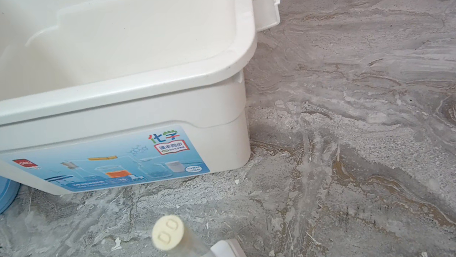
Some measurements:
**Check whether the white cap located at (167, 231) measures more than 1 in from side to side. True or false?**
False.

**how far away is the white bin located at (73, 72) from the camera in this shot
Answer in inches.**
Around 15 in.

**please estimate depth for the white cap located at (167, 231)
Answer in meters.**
Maybe 0.11 m.

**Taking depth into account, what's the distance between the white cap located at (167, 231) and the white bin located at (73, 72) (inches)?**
Approximately 15 in.

